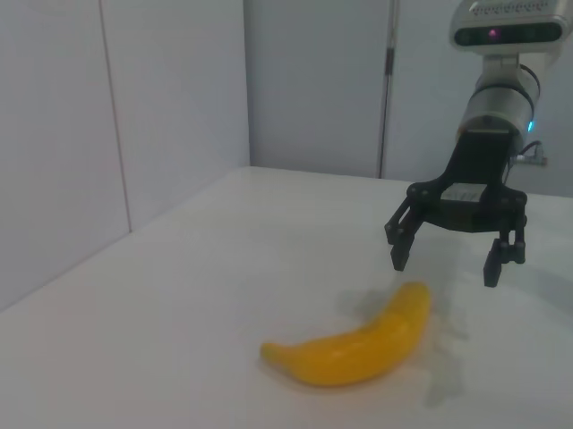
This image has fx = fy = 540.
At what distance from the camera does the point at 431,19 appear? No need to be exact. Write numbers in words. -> Eight hundred thirty millimetres.
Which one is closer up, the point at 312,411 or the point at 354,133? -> The point at 312,411.
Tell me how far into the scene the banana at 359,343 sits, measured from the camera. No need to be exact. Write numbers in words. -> Four hundred twenty-three millimetres.
